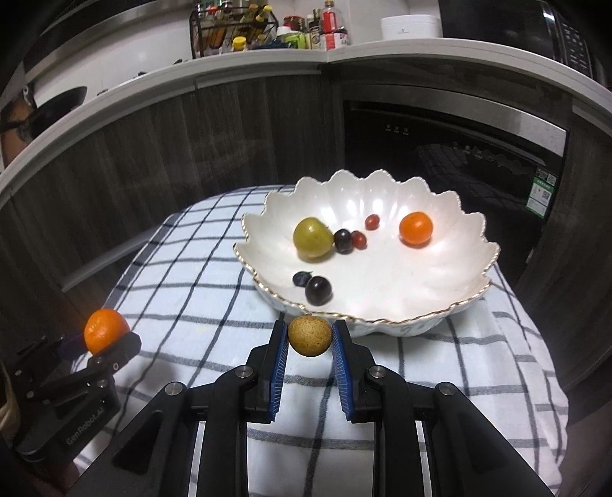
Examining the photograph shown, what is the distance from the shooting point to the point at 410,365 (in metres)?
0.179

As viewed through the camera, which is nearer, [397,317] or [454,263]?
[397,317]

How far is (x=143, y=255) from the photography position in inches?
13.11

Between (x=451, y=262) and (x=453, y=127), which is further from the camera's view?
(x=453, y=127)

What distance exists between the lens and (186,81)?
36.6 cm

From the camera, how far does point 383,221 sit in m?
0.336

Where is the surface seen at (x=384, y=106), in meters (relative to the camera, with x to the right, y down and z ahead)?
(0.191, -0.395, 0.470)

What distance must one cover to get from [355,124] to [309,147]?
6.24 inches

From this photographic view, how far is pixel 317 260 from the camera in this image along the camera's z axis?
29.0 cm

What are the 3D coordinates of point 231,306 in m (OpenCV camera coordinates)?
(-0.088, 0.048, 0.253)

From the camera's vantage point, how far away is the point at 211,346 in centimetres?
21.3

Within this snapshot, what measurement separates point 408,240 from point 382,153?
1.277 feet

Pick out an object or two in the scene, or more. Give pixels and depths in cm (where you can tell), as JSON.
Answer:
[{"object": "longan", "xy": [309, 335], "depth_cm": 11.1}, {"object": "bowl", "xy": [383, 317]}]

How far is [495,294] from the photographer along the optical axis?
0.210 m

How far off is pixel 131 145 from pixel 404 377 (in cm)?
65.5

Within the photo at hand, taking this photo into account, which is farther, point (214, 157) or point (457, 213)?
point (214, 157)

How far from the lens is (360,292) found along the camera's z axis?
0.243 m

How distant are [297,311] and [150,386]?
0.172 m
